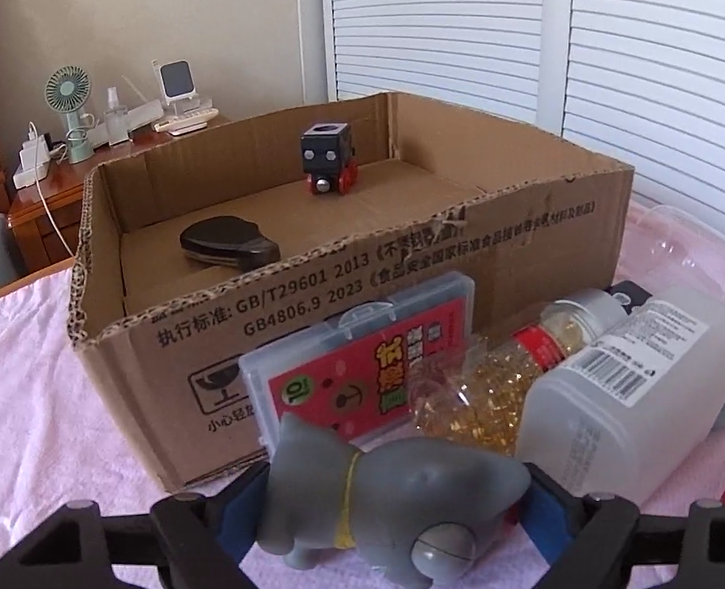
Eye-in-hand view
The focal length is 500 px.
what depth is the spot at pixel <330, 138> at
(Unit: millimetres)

328 mm

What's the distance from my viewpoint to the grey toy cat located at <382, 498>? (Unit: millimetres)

113 mm

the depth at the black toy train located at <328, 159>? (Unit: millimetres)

337 mm

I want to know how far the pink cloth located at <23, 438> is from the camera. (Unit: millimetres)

195 mm

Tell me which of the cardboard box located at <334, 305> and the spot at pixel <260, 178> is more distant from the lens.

the spot at pixel <260, 178>

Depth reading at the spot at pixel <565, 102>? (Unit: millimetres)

610 mm

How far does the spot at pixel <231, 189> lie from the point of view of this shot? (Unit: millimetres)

375 mm

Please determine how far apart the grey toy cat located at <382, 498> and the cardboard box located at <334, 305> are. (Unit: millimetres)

70 mm

